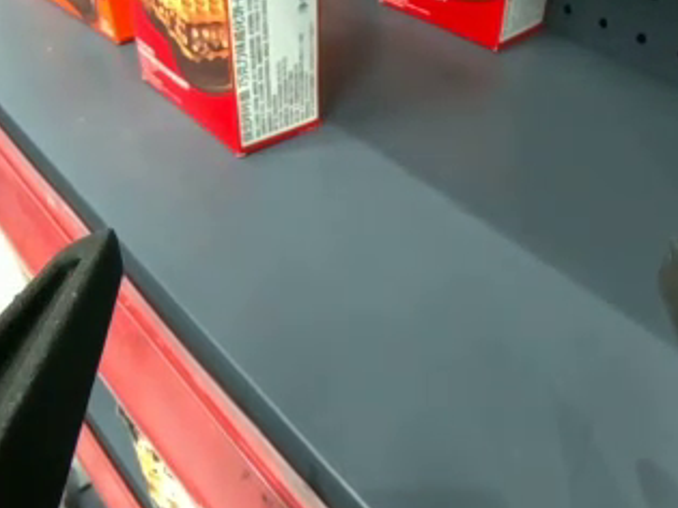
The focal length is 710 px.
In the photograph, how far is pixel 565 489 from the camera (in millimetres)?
207

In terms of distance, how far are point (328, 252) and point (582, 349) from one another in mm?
104

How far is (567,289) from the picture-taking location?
0.269 meters

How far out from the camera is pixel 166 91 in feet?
1.223

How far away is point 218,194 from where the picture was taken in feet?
1.038

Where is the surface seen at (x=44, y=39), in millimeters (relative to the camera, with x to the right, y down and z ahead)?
(-179, -130, 431)

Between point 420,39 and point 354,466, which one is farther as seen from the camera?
point 420,39

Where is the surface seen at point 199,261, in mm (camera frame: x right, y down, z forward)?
(-56, 3, 285)

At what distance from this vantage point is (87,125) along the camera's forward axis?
1.180 feet

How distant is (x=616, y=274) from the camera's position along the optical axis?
27.5 cm

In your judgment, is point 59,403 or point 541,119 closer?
point 59,403

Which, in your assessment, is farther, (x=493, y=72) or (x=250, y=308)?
(x=493, y=72)

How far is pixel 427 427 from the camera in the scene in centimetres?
22.4

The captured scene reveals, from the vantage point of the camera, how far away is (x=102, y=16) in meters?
0.431

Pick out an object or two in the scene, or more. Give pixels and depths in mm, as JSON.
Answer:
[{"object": "shelf deck", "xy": [476, 300], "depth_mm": 265}]

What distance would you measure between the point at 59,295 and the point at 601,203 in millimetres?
259

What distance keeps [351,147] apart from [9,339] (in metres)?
0.262

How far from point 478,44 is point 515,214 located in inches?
6.84
